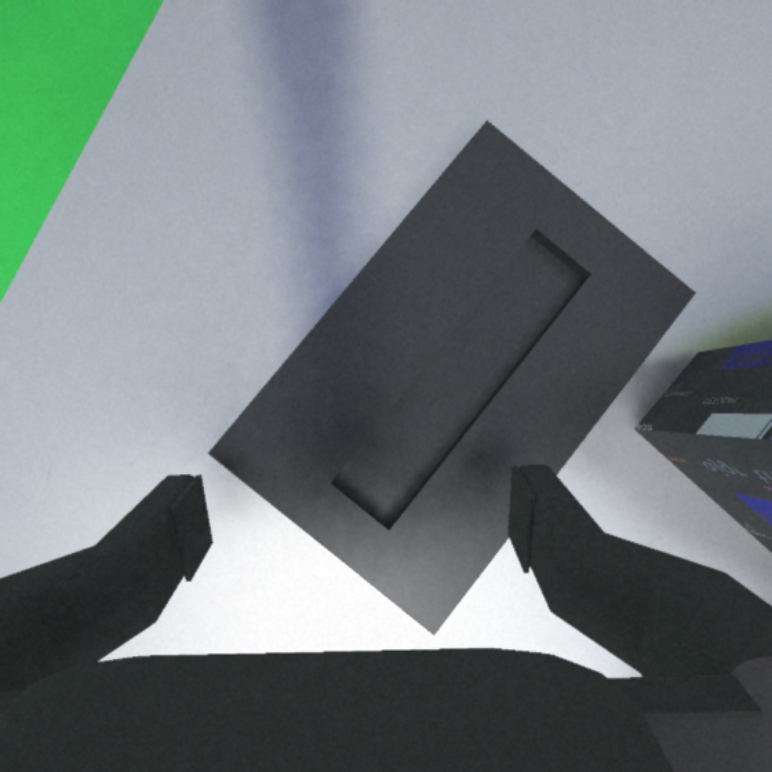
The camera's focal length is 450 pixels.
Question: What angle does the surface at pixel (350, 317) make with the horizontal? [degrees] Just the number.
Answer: 0

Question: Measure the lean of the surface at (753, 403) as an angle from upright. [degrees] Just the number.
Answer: 0

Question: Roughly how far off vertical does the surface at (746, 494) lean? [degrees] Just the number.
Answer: 0

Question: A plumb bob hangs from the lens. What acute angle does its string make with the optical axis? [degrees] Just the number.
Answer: 4

